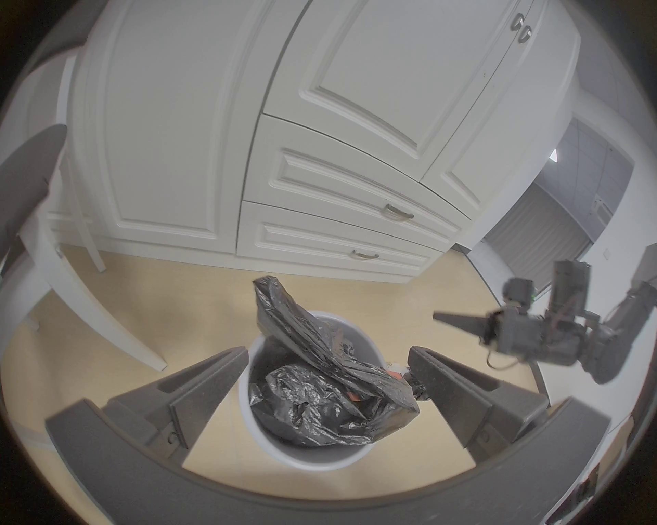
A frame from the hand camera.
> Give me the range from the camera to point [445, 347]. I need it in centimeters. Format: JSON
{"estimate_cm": 71.3}
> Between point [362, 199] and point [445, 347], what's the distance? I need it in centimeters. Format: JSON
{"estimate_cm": 79.9}
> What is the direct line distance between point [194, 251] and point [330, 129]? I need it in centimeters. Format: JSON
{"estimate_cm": 47.2}
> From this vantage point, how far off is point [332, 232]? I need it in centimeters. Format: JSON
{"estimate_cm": 49.3}
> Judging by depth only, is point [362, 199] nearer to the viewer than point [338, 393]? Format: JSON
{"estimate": false}
